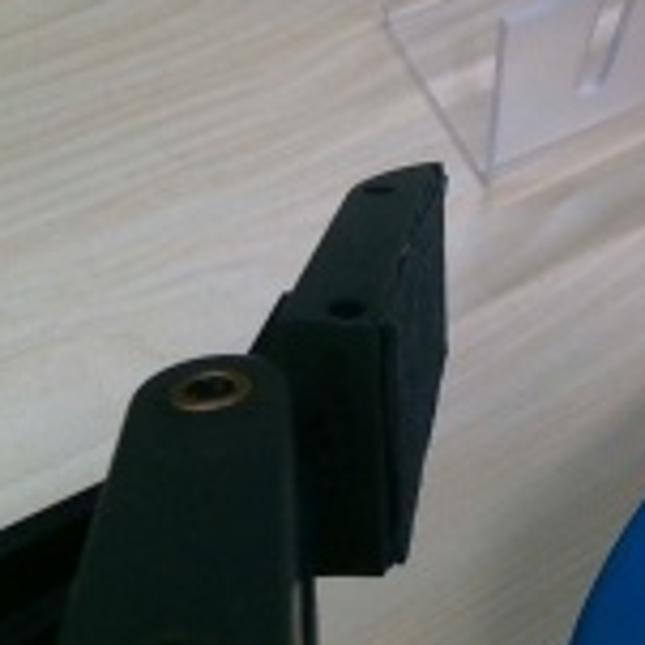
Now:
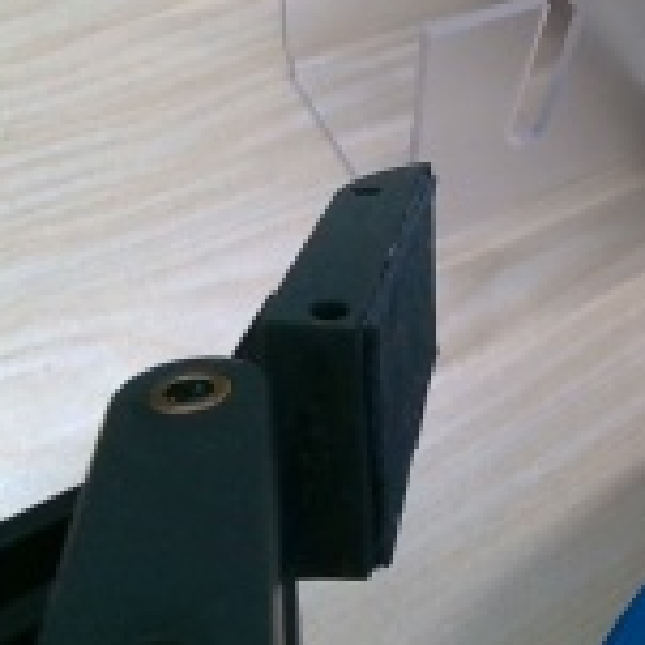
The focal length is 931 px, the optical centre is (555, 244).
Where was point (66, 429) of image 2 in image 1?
[230, 338]
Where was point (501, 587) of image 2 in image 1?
[572, 461]
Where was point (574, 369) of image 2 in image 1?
[633, 283]
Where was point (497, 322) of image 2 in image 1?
[567, 244]
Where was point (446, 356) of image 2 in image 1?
[526, 274]
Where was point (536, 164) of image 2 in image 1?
[601, 105]
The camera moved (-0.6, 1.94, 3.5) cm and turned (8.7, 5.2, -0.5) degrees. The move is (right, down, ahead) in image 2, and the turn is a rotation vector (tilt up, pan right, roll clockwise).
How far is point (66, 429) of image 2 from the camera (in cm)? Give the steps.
Match in image 1: (230, 338)
Lens distortion: small
Without the rotation = (230, 338) rotated by (-8.7, -5.2, 0.5) degrees = (119, 487)
Parallax in y = 487 - 429 = 58 px
Pixels from centre = 487 - 244 = 243 px
Depth = (focal length * move down - pixels from centre * move ahead) / parallax = (931 * 1.94 - 243 * 3.5) / 58 = (1806.14 - 850.5) / 58 = 955.64 / 58 = 16.5 cm
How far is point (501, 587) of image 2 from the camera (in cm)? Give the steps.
Match in image 1: (572, 461)
Lens distortion: small
Without the rotation = (572, 461) rotated by (-8.7, -5.2, 0.5) degrees = (483, 617)
Parallax in y = 617 - 587 = 30 px
Pixels from centre = 617 - 244 = 373 px
Depth = (focal length * move down - pixels from centre * move ahead) / parallax = (931 * 1.94 - 373 * 3.5) / 30 = (1806.14 - 1305.5) / 30 = 500.64 / 30 = 16.7 cm
